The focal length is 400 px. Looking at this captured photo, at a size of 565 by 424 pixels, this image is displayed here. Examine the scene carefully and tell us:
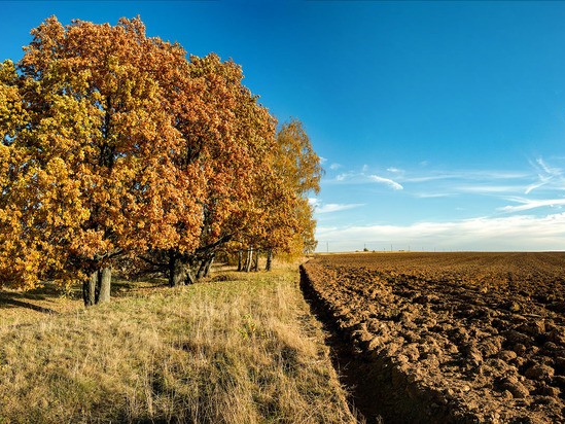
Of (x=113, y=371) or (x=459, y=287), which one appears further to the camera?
(x=459, y=287)

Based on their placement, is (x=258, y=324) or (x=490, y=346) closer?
(x=490, y=346)

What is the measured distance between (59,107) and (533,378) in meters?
16.6

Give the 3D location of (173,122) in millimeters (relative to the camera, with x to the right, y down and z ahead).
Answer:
(-5957, -4829, 21498)

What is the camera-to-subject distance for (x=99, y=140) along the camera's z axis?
17071 mm

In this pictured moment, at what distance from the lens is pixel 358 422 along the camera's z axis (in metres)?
6.47

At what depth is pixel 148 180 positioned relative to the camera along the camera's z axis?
16.9 m

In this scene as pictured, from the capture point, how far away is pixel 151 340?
951 centimetres

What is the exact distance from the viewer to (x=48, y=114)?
16384mm

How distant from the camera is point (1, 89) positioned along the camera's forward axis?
600 inches

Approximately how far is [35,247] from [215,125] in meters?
10.8

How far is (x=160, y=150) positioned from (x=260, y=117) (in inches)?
406

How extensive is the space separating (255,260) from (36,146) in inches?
1126

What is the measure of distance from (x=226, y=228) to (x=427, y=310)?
14490 millimetres

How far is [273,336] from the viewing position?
402 inches

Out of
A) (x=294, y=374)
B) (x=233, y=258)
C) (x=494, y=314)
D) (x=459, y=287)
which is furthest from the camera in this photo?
(x=233, y=258)

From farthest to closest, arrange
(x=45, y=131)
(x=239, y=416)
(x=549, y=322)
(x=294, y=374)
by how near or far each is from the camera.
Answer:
(x=45, y=131) > (x=549, y=322) > (x=294, y=374) > (x=239, y=416)

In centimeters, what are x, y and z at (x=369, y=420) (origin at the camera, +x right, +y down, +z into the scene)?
(143, 344, 676)

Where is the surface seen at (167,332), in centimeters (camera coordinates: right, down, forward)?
(-311, 325, 1063)

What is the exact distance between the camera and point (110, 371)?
7965 millimetres

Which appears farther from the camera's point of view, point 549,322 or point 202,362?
point 549,322

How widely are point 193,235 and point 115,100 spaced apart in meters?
7.16

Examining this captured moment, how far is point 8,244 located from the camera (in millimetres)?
13871
